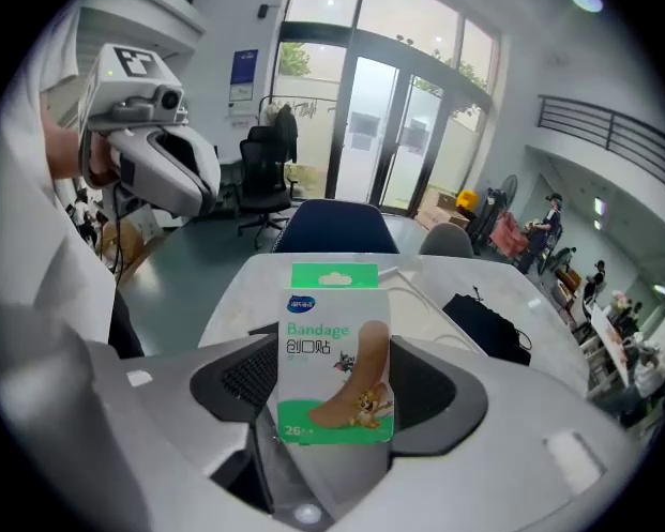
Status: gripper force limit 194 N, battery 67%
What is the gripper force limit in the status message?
194 N
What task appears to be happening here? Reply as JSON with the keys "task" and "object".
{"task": "holding or picking up a packet with a gripper", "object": "bandage packet"}
The small package seen at (x=336, y=352) and the spot at (x=439, y=277): distance?
0.43 m
depth check: the spot at (x=427, y=225) vs the spot at (x=396, y=302), which is farther
the spot at (x=427, y=225)
Seen from the camera, which is farther off, the spot at (x=259, y=219) or the small package seen at (x=336, y=352)?
the spot at (x=259, y=219)
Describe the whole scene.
A wrist-mounted or hand-held camera looks over a white table in a bright, high-ceilinged room with tall glass doors. A green and white packet of bandages is in front of the gripper, with chairs around the table and another gripper device at the left. A few people and various items are in the background on the right.
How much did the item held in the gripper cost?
Can't tell from the photo.
